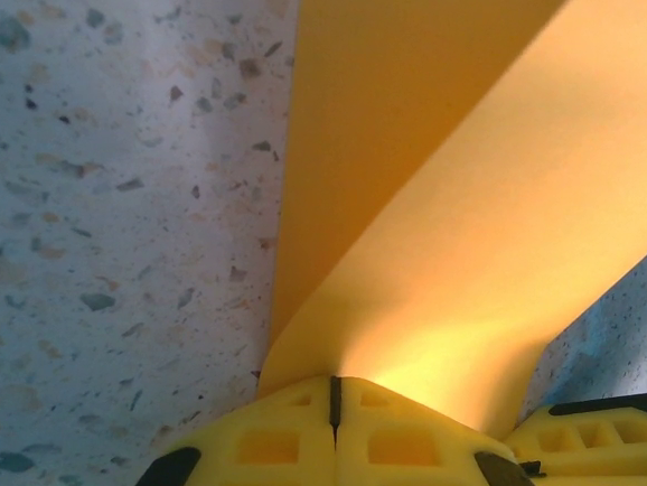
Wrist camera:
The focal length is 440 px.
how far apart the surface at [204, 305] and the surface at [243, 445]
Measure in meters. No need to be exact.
about 0.02 meters
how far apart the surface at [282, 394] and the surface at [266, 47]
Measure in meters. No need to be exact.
about 0.06 meters
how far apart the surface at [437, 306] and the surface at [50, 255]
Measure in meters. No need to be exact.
about 0.07 meters
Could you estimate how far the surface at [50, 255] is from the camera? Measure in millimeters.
about 58 millimeters
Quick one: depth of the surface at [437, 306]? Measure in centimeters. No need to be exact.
about 10 centimeters
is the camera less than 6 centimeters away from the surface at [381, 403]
no
